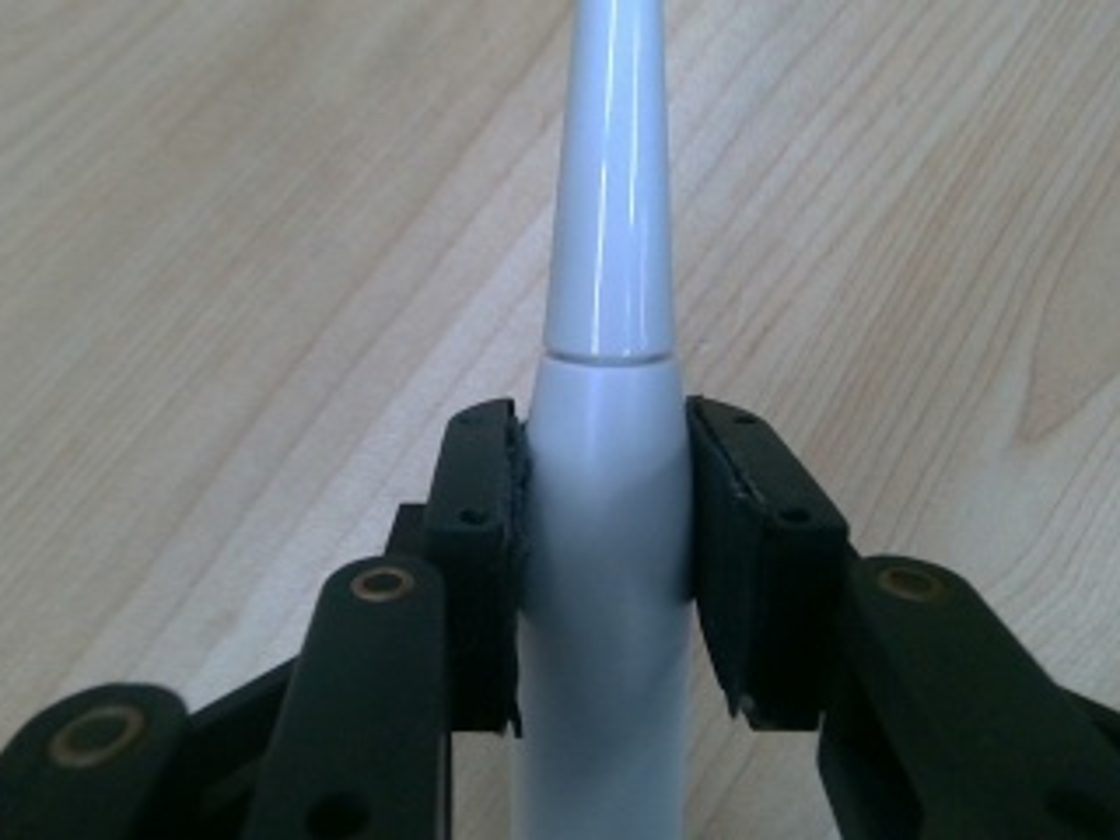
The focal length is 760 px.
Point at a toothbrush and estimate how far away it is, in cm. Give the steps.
Location: (607, 607)
Edge pixels: (528, 417), (682, 423)
Size in pixels = √((682 - 528)² + (423 - 417)²) = 154 px
Real size ≈ 1.8 cm
Depth = focal length × real size / size in pixels = 760 × 1.8 / 154 = 8.9 cm
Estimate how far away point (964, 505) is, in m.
0.156
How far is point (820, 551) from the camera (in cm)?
7.4
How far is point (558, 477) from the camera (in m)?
0.090
